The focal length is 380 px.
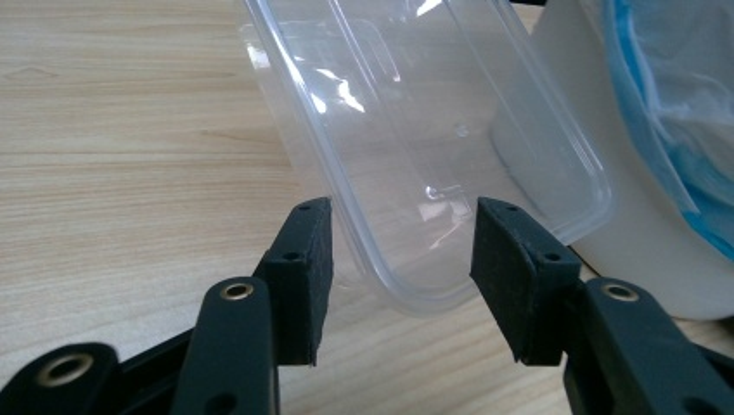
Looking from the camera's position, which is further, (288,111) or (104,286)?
(288,111)

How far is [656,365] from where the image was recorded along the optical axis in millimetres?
51

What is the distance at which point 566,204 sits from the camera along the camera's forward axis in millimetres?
194

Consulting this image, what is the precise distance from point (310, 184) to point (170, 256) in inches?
2.74

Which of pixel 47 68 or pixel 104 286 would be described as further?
pixel 47 68

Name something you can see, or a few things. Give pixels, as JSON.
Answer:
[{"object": "clear rectangular container", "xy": [433, 156]}]

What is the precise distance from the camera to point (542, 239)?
8.1 cm

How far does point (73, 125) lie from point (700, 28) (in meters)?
0.260

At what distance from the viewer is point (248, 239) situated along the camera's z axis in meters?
0.162

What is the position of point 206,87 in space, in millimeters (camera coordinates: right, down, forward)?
(-97, -73, 225)

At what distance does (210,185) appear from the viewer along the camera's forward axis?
177 mm

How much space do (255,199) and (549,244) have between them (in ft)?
0.440

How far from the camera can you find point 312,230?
0.085 meters

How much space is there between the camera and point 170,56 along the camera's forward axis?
0.780ft

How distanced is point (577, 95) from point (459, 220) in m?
0.082

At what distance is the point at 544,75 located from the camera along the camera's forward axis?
0.198m

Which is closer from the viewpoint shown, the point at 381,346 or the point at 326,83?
the point at 381,346

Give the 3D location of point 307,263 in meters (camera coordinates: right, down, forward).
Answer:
(-0.012, 0.011, 0.074)
